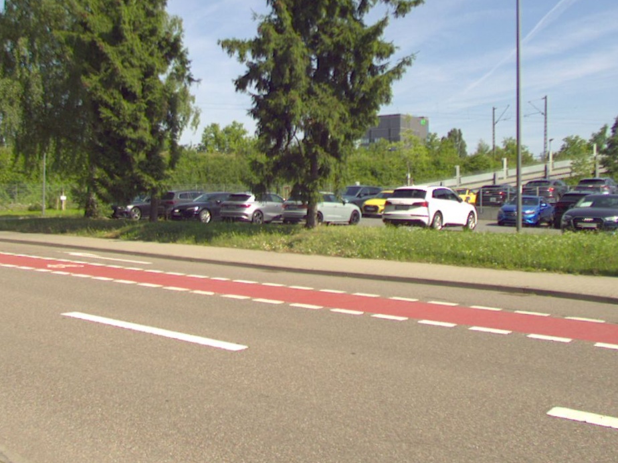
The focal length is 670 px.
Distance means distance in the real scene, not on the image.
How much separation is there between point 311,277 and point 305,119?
20.5 ft

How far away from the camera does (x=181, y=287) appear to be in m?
12.2

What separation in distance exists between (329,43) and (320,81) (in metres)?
1.25

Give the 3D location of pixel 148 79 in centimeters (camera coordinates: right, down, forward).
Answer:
(-606, -555, 2433)

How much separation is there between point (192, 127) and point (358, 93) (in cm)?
1396

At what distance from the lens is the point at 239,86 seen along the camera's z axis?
2031 centimetres

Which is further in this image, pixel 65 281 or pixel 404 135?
pixel 404 135

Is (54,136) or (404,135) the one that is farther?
(404,135)

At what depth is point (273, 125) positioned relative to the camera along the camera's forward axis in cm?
2020

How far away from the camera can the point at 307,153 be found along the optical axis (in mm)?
20575

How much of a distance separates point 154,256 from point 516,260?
9861 mm

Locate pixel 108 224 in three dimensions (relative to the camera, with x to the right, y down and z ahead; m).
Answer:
(-8.50, -0.27, 27.54)

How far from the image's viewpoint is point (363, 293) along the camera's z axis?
1239 cm

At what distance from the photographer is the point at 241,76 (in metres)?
20.0

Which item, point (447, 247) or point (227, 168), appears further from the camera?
point (227, 168)

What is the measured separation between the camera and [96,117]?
2512 centimetres

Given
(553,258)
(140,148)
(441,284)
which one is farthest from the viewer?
(140,148)

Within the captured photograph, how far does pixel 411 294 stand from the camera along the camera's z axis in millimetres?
12586

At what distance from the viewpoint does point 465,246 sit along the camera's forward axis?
1753cm

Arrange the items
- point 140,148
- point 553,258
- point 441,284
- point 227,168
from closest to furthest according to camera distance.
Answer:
1. point 441,284
2. point 553,258
3. point 140,148
4. point 227,168

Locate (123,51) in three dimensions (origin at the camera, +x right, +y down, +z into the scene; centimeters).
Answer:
(-687, -648, 2380)

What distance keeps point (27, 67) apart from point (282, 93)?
53.7ft

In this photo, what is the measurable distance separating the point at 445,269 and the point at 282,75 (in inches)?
324
